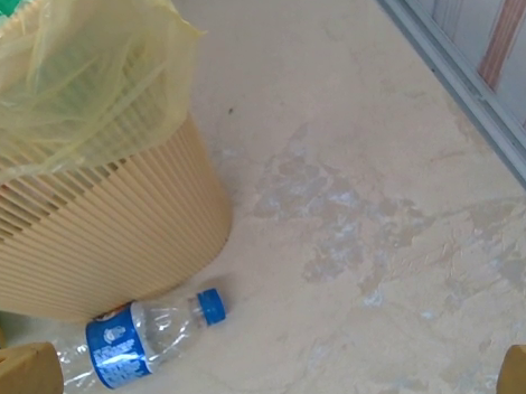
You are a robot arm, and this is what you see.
The blue label located at <113, 354> lies roughly 31.0cm from the fingertips.
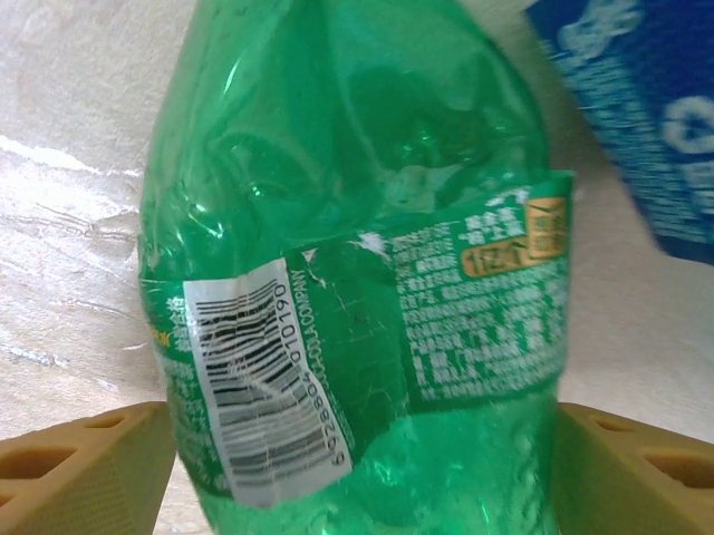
The green bottle located at <357, 280> lies roughly 4.2cm from the fingertips.
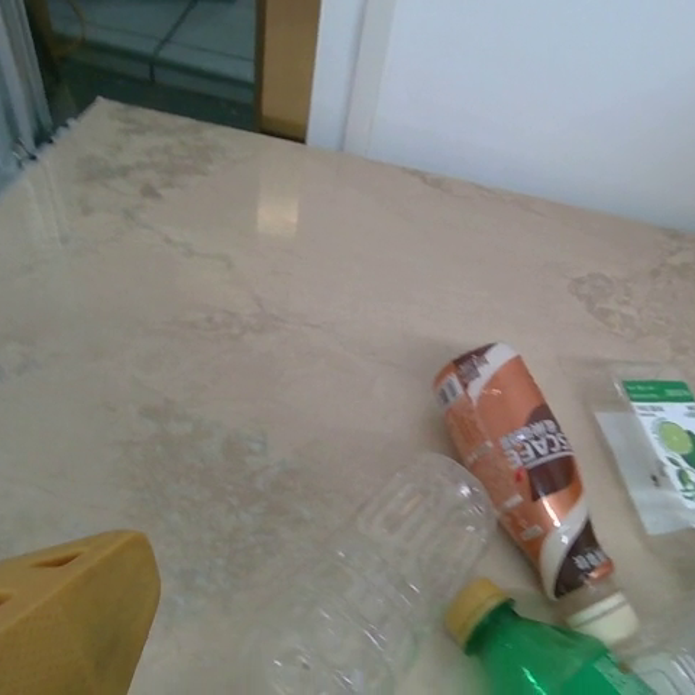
The brown bottle located at <517, 468> lies roughly 20.4cm from the fingertips.
